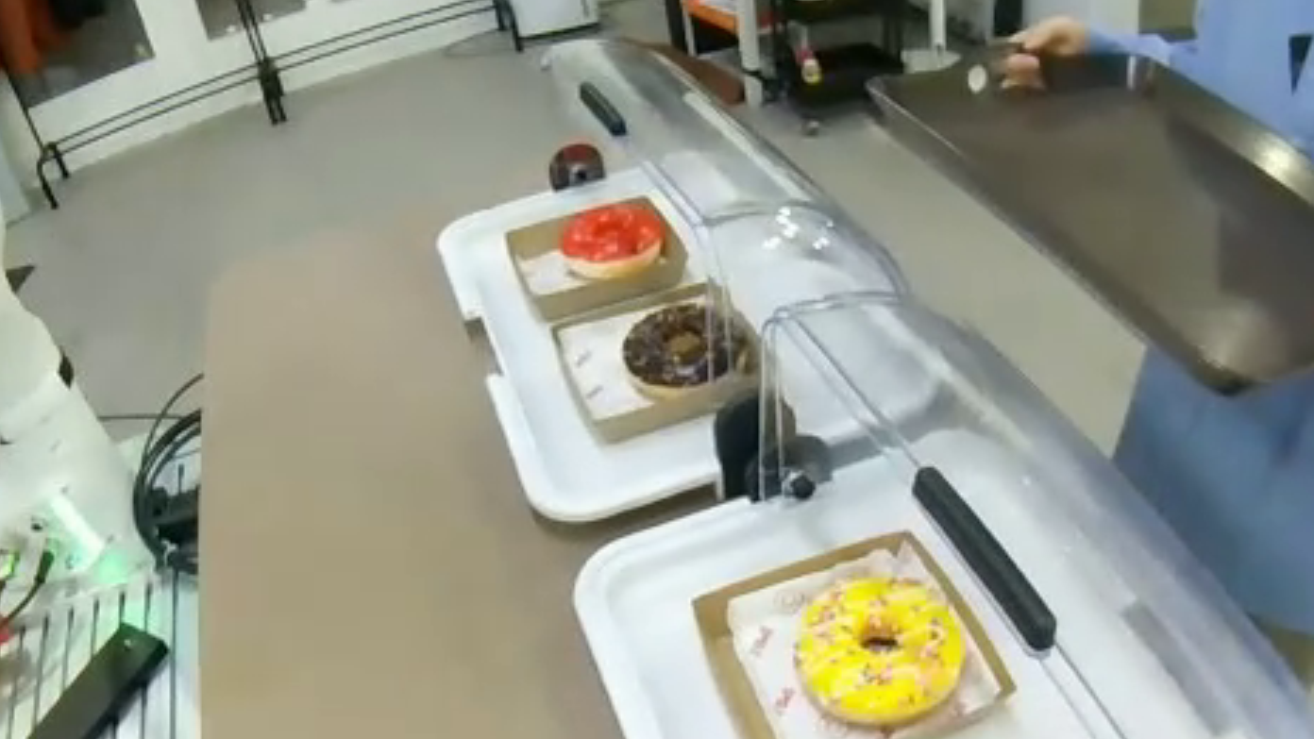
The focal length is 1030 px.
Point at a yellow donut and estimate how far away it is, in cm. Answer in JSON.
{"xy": [879, 652], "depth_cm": 56.6}
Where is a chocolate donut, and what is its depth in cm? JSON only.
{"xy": [683, 346], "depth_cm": 76.7}
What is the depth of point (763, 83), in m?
3.121
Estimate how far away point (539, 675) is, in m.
0.613
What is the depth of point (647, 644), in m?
0.604
